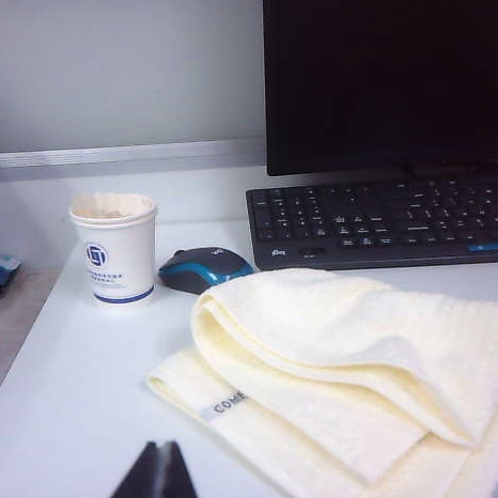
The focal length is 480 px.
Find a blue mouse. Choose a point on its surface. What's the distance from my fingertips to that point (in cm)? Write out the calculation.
Where the fingertips would meet: at (164, 452), depth ≈ 9.5 cm
Blue mouse: at (203, 268), depth ≈ 44.7 cm
Ahead = object depth - fingertip depth = 44.7 - 9.5 = 35.2 cm
Right of the fingertips ≈ 0.1 cm
Down from the fingertips ≈ -2.8 cm
Straight-line distance = √(ahead² + right² + down²) = √(35.2² + 0.1² + (-2.8)²) = 35.3 cm
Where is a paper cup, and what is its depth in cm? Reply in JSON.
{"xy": [115, 248], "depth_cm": 39.7}
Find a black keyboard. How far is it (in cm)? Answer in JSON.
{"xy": [402, 218], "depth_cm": 53.2}
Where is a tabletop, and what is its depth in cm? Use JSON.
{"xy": [63, 406], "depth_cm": 32.5}
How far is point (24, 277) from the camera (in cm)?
63.6
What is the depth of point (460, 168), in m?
0.599
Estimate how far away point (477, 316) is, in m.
0.314
